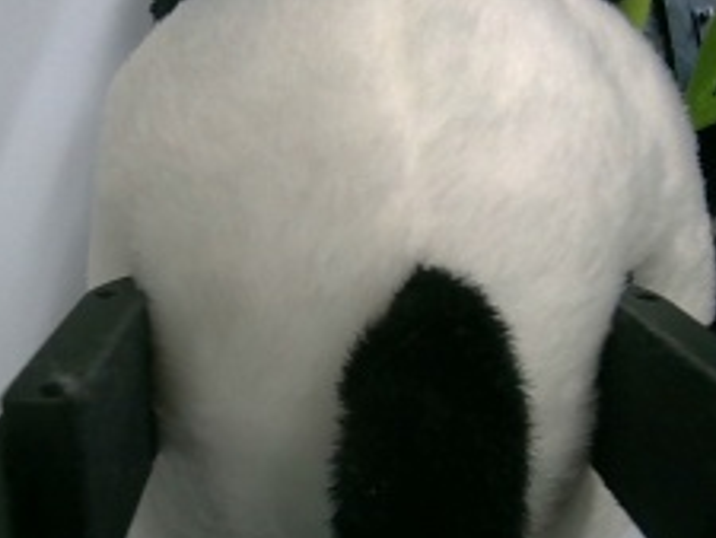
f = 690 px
Where along the depth axis is the surface at (246, 49), counting from the camera?
9 centimetres

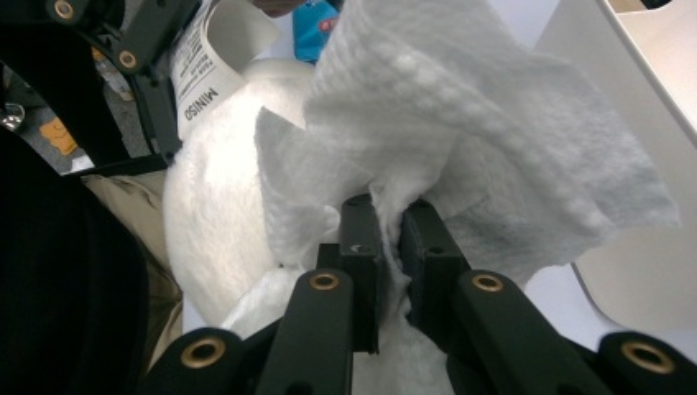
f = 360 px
Where along the depth axis is the surface at (434, 364), counting from the camera?
8 centimetres

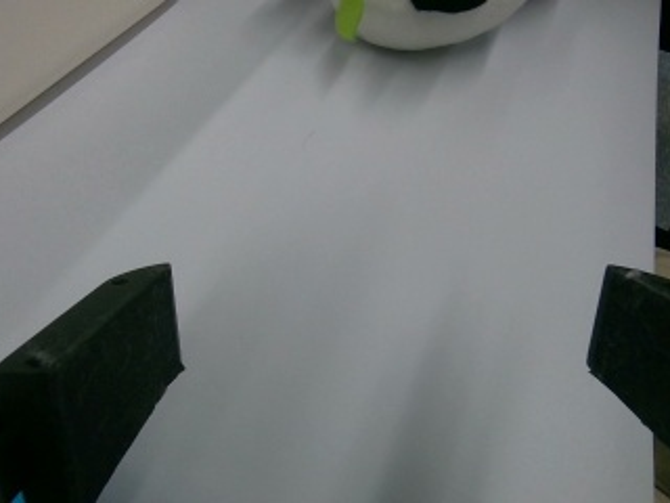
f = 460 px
Where along the depth axis is the surface at (266, 28), counting from the camera?
30 centimetres

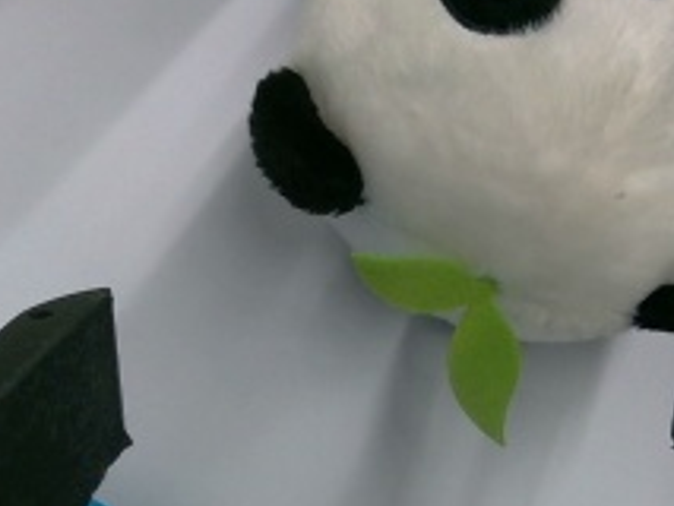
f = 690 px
Where along the depth axis is the surface at (191, 491), counting from the camera?
18 centimetres

